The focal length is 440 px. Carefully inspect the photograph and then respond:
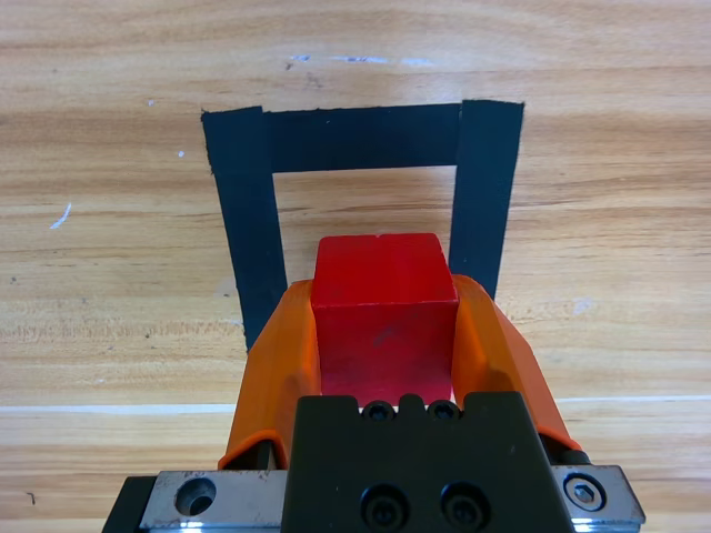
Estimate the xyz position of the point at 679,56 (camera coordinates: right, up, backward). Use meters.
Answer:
(0.097, 0.064, -0.129)

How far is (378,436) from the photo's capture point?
7.2cm

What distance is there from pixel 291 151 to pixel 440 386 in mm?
89

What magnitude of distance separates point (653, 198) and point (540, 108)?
0.055m

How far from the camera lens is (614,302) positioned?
0.173 metres

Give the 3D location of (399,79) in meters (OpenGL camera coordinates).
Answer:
(0.014, 0.059, -0.134)

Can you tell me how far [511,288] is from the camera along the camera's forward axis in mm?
171

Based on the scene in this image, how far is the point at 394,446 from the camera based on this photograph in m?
0.070

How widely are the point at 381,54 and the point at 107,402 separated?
19.3 centimetres

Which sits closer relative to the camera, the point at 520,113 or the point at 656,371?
the point at 520,113

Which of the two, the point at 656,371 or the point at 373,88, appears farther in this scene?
the point at 656,371

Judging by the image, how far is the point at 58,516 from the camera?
25.0 centimetres

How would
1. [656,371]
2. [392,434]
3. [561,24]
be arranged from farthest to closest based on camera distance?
[656,371]
[561,24]
[392,434]

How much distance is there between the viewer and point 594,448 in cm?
21.7

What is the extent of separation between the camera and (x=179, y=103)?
0.138 m

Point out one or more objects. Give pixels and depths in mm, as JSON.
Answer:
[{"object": "black tape square", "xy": [367, 136], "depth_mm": 142}, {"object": "red cube", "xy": [383, 301], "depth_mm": 116}]

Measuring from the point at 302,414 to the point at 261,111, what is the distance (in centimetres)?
10.0

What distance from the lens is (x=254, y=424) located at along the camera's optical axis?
0.283 feet
